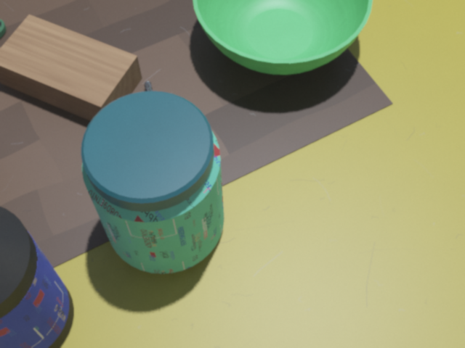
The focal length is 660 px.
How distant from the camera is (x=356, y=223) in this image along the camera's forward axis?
480mm

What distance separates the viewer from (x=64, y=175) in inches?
19.82

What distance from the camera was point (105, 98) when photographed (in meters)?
0.50

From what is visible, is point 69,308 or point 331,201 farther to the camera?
point 331,201

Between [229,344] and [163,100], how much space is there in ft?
0.55

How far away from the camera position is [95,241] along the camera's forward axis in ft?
1.56

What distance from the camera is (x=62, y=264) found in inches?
18.45

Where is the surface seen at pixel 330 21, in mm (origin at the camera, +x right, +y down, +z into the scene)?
(84, -130, 561)

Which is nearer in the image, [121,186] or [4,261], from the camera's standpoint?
[4,261]

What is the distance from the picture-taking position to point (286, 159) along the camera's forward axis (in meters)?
0.51

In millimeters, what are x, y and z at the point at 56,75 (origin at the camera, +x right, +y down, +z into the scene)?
(-138, -78, 515)

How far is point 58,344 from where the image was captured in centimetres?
43.3

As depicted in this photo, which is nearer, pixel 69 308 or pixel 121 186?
pixel 121 186

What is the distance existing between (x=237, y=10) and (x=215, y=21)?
0.03 metres

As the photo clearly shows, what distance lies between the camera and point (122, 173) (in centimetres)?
37.7

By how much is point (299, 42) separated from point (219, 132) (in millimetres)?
111

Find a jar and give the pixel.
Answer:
[155, 180]

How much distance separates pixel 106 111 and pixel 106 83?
0.12 meters
